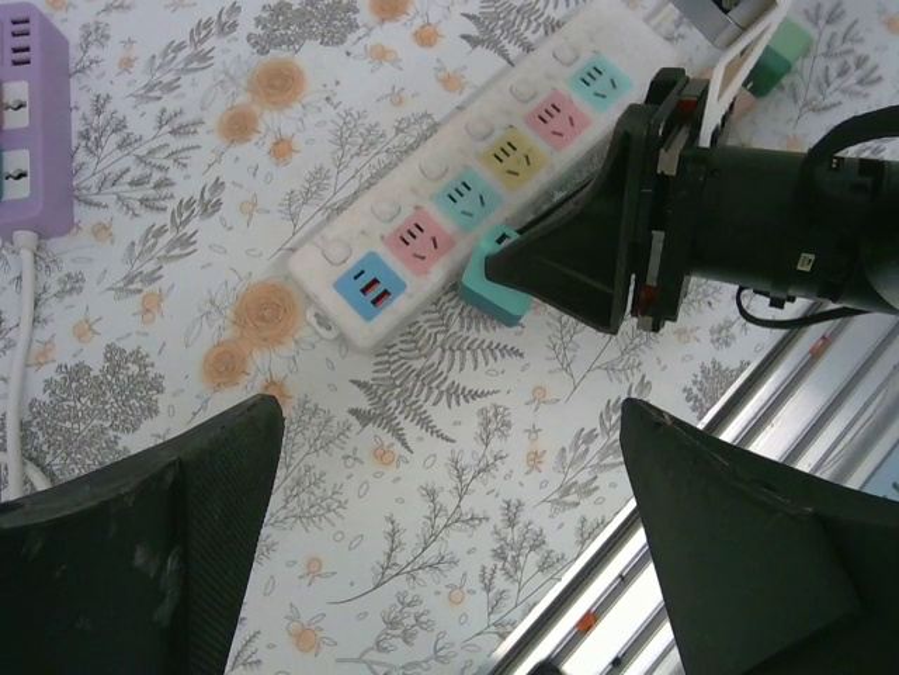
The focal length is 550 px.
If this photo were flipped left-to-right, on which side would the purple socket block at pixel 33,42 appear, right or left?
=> Right
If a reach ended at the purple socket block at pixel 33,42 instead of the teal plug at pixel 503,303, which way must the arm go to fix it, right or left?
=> Right
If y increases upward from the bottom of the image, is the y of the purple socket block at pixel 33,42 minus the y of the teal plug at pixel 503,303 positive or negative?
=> Positive
